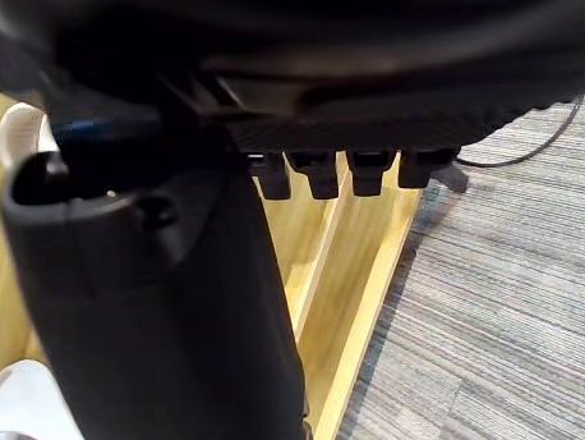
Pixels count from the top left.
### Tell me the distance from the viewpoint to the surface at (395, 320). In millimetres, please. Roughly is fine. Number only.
626

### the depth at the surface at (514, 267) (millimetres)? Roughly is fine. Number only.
521

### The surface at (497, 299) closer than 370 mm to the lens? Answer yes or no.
No.

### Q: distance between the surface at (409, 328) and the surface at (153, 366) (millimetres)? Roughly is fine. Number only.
614

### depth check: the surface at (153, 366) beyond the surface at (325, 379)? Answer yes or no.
No.

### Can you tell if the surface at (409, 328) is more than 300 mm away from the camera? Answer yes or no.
Yes.

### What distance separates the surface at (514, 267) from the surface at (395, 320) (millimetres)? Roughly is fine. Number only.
205

